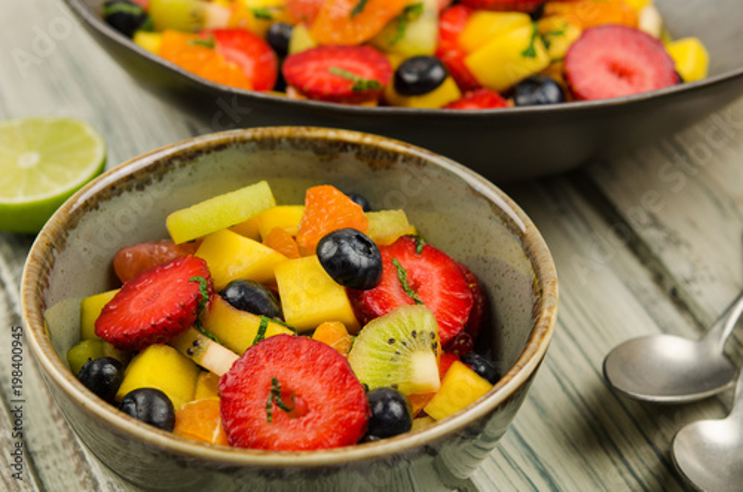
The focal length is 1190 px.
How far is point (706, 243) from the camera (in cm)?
39.1
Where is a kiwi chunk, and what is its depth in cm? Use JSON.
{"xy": [398, 351], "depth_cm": 27.4}
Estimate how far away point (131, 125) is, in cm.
42.8
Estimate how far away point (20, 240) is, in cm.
38.3
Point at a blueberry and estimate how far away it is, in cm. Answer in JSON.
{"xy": [351, 259], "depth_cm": 28.2}
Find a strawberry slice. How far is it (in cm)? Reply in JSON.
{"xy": [293, 397], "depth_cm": 26.0}
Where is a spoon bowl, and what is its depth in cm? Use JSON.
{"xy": [667, 369], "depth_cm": 33.7}
